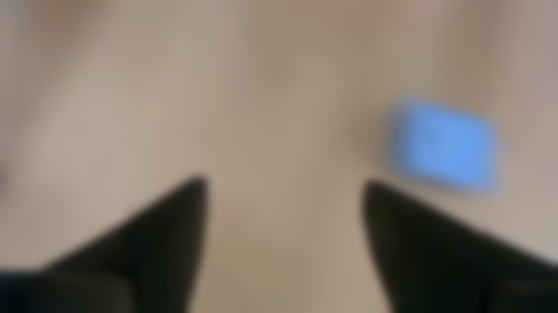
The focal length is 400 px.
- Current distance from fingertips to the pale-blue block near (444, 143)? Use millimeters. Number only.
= 172
